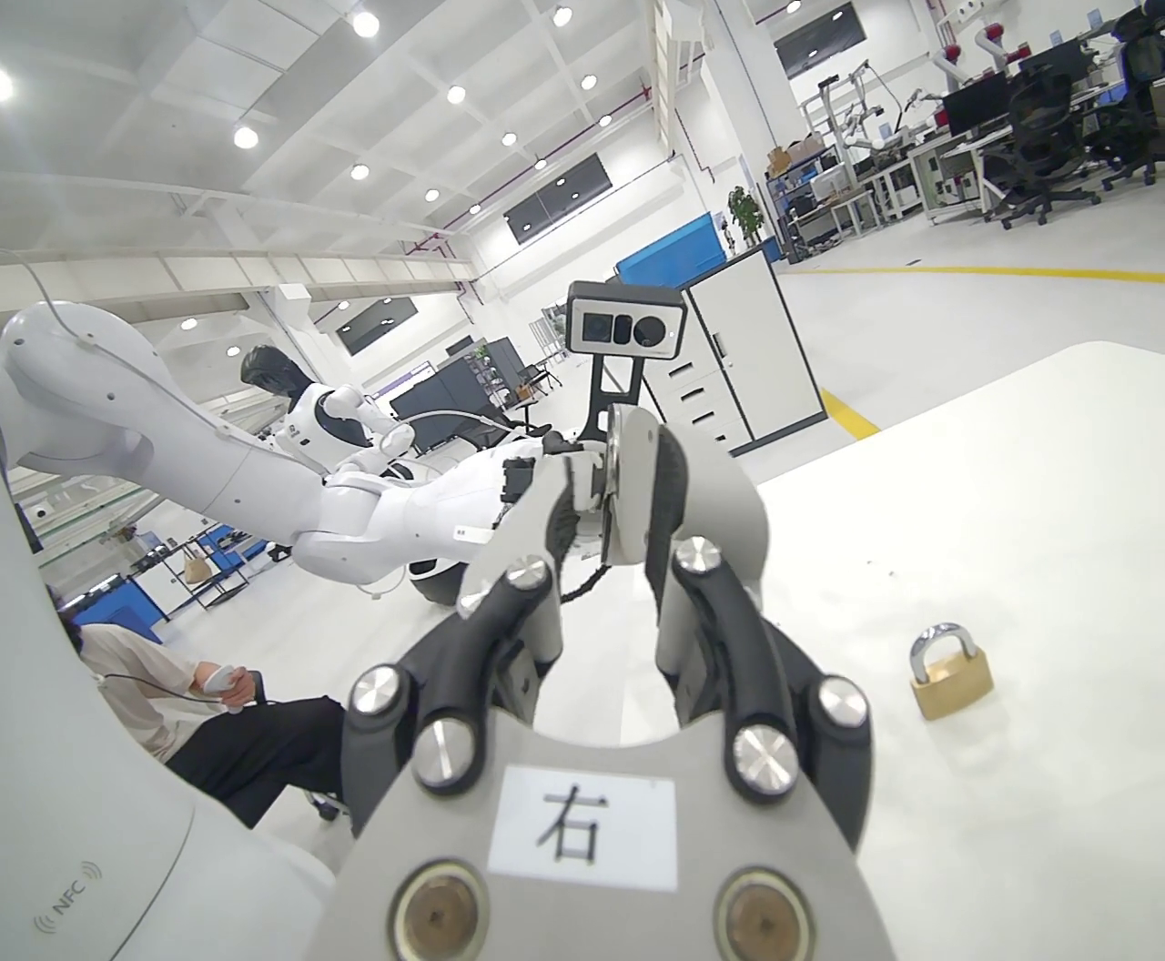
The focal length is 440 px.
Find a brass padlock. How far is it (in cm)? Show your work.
Location: (951, 678)
Edge pixels: (910, 686), (982, 650)
Apparent size = √((982 − 910)² + (686 − 650)²) = 80 px
Physical size ≈ 4.4 cm
Depth = focal length × physical size ÷ apparent size = 440 × 4.4 ÷ 80 = 24.2 cm
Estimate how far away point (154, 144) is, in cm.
270.6
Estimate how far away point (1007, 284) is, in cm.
233.9
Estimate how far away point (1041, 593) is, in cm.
27.2
